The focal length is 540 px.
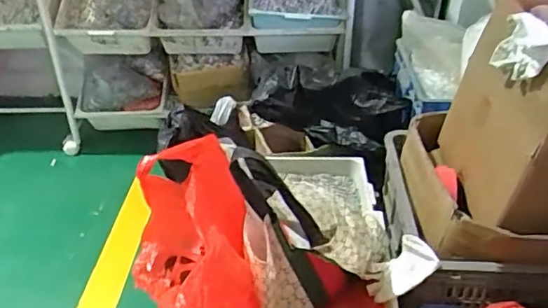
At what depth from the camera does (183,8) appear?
5.246ft

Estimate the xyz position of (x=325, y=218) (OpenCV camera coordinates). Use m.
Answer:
(0.100, 0.126, 1.054)

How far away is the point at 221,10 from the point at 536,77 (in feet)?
3.352

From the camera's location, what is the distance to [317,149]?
1391 mm

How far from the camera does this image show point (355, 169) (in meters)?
1.336

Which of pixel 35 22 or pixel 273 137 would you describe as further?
pixel 35 22

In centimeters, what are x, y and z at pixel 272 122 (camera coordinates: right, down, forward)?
(-0.5, -8.3, 144.7)

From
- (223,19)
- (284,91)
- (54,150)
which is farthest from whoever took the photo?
(54,150)

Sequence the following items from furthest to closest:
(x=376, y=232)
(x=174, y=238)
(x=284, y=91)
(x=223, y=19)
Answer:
(x=223, y=19), (x=284, y=91), (x=376, y=232), (x=174, y=238)

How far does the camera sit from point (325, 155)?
136.8 cm

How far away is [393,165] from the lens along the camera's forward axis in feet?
3.864

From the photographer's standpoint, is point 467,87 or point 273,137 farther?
point 273,137

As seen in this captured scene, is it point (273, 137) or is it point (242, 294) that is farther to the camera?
point (273, 137)

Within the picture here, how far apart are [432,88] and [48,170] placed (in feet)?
3.978

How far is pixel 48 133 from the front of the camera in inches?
71.21

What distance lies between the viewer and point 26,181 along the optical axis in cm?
172.9

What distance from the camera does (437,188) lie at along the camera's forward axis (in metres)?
0.957

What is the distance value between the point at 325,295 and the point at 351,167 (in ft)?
1.434

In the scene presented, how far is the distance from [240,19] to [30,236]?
85.5 cm

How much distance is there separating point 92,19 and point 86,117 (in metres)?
0.325

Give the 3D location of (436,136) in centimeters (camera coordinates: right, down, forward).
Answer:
(33.9, -3.6, 113.2)

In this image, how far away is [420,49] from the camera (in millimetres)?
1372

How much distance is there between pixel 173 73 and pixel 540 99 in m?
1.088
